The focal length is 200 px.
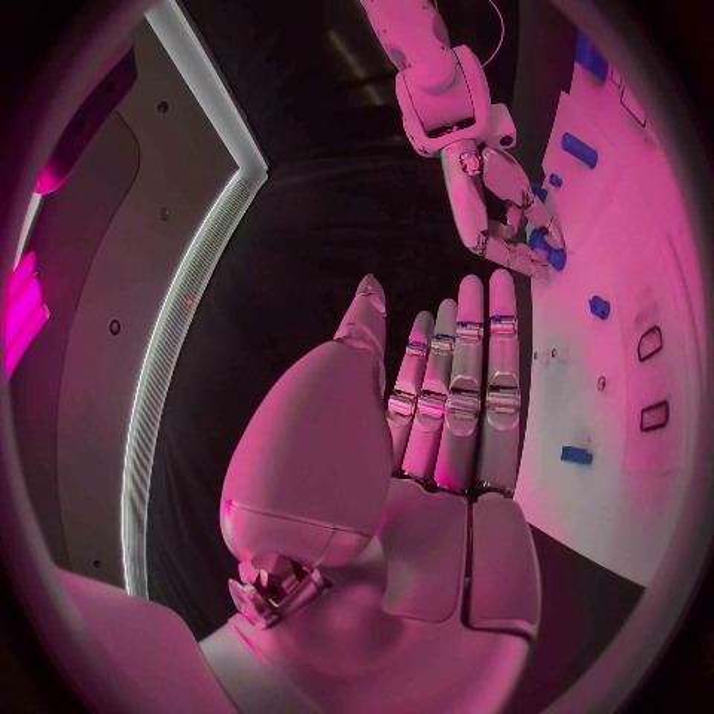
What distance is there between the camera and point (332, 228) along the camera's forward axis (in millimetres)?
764

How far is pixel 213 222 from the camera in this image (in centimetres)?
86.9

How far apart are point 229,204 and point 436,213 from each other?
1111mm

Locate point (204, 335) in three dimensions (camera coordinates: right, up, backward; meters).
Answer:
(-0.775, 0.086, -0.827)

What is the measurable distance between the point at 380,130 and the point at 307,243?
26.37 inches

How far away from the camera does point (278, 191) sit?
955mm

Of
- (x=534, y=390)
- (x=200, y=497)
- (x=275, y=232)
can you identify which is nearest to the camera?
(x=534, y=390)

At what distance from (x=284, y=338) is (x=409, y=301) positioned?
1.439 feet

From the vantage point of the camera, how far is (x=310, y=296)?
706mm

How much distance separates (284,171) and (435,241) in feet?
3.338

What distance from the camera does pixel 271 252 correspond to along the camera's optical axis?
0.828 meters

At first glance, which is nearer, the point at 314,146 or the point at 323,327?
the point at 323,327

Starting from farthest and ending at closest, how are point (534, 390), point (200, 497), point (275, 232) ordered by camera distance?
point (275, 232), point (200, 497), point (534, 390)

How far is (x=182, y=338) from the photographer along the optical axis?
0.859 m

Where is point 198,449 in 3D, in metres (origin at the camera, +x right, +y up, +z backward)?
(-0.708, -0.326, -0.680)

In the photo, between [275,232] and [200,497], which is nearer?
[200,497]

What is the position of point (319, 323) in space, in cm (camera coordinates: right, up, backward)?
(-14.0, 9.0, -67.0)

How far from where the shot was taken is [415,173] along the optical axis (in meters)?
0.729

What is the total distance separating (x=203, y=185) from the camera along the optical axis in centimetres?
79.7

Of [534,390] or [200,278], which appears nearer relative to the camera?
[534,390]

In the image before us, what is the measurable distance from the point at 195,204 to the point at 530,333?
1.473m

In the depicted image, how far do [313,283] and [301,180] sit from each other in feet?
2.004

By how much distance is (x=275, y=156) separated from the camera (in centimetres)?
100.1
